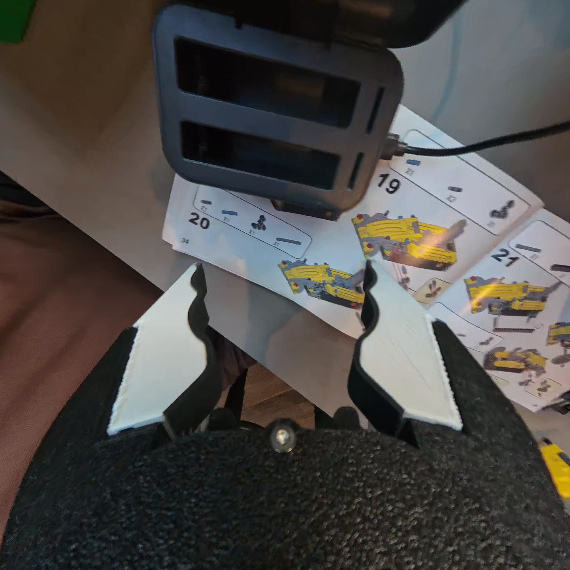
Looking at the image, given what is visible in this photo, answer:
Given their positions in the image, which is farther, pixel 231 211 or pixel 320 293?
pixel 320 293

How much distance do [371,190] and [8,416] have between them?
0.862ft

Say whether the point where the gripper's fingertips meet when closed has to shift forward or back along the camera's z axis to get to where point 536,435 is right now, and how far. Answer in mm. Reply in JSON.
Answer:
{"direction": "forward", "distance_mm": 117}

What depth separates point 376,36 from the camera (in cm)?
6.6

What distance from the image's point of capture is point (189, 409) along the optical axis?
65mm

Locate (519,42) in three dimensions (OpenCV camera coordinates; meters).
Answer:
(0.097, -0.100, 0.098)

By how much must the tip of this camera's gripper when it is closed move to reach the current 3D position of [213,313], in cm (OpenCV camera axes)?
(-6.0, 3.8, 4.9)

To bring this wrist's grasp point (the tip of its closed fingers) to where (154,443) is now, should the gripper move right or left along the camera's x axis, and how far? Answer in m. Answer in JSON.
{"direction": "left", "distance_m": 0.029}

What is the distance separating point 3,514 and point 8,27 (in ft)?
0.774

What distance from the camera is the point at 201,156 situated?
0.301ft

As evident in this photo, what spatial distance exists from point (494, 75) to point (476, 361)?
12.4cm

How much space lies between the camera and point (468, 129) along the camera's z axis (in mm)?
116

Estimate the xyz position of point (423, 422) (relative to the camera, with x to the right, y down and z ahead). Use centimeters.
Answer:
(3.4, 3.4, 5.9)

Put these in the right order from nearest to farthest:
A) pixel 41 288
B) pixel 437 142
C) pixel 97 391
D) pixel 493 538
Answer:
pixel 493 538 → pixel 97 391 → pixel 437 142 → pixel 41 288

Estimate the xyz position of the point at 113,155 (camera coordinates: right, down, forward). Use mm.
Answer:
(-97, -73, 135)

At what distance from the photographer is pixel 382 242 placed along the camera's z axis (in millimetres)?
143

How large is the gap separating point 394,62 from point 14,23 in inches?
6.01

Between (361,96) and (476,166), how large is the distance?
0.264ft

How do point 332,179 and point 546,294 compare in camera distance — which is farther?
point 546,294

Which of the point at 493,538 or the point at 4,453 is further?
the point at 4,453

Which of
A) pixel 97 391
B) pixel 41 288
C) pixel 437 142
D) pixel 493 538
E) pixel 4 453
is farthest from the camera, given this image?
pixel 41 288

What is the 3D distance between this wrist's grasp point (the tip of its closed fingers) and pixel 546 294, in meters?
0.172

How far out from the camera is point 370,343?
80 millimetres

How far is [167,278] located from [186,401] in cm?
14.1

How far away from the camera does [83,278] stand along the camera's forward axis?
20.7 centimetres

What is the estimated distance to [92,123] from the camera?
0.127 meters

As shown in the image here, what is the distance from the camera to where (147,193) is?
0.480 feet
